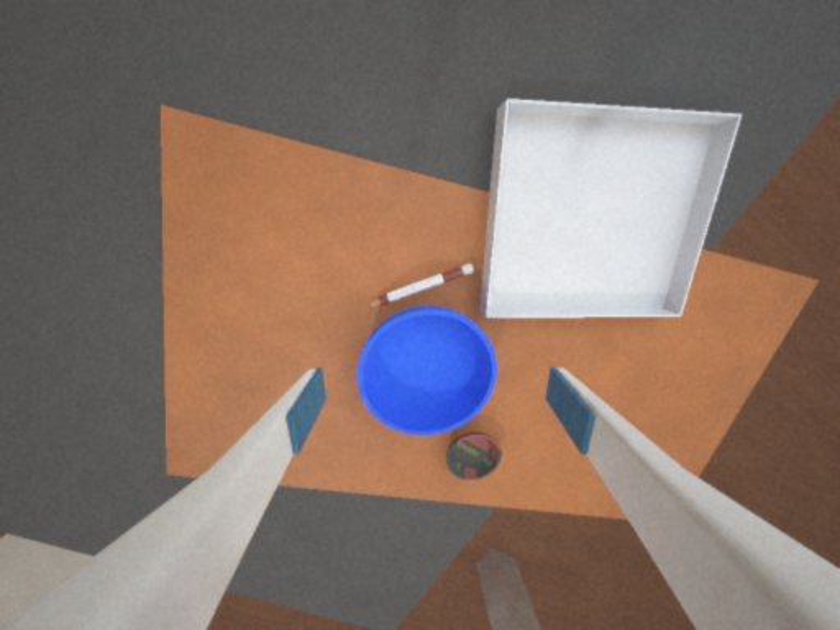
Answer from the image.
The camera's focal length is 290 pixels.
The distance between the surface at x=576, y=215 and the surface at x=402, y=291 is 14.8 cm.
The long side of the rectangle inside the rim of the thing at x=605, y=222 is 16.4 cm.
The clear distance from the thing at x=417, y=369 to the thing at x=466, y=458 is 3.1 cm.
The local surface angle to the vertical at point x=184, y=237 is 90 deg.
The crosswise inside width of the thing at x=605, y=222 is 14.3 cm.
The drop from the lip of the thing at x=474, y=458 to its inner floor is 1.0 cm.
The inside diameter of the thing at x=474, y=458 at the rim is 4.8 cm.
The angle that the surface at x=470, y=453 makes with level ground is 0 deg.
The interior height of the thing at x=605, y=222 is 1.6 cm.
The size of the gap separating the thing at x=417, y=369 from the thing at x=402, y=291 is 1.1 cm.
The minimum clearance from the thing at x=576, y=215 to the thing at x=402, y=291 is 0.9 cm.
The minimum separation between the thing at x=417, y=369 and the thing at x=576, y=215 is 1.0 cm.
